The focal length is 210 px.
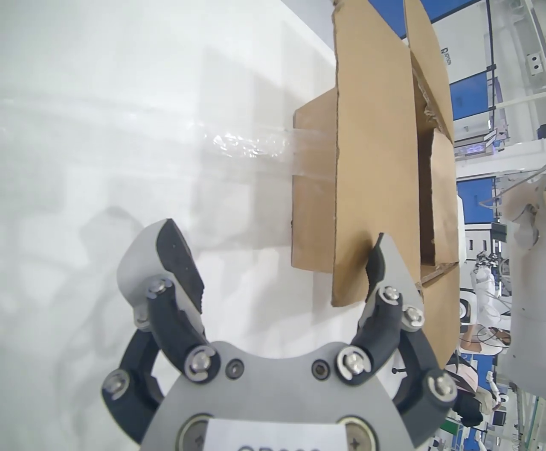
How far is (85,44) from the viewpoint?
14.7 cm

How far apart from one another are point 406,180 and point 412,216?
0.033 m

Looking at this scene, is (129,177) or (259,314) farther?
(259,314)

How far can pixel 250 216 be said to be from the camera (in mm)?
252

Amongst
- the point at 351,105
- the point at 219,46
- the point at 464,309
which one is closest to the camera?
the point at 351,105

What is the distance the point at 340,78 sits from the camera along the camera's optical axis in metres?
0.123

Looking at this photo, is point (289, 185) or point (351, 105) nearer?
point (351, 105)

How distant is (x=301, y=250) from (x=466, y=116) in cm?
543.8

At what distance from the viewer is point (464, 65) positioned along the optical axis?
2.504 meters

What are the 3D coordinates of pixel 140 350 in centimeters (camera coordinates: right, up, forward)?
(-5.1, -4.7, 7.2)

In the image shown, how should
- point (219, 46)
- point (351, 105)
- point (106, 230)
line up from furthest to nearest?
point (219, 46), point (106, 230), point (351, 105)

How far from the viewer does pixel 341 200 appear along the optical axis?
122mm

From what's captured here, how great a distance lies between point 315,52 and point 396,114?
28.7 centimetres

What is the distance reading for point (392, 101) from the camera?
16.6 centimetres

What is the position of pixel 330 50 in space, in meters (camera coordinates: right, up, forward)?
(0.102, 0.347, 0.388)

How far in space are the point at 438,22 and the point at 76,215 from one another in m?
3.479

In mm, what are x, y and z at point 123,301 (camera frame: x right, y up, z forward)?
(-130, -63, 164)

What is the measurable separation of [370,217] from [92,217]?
0.689 ft

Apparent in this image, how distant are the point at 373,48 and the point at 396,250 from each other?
0.504ft

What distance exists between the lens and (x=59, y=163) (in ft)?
0.459

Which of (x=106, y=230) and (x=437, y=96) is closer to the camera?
(x=106, y=230)

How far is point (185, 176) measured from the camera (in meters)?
0.202

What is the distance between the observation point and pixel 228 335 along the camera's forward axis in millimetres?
226
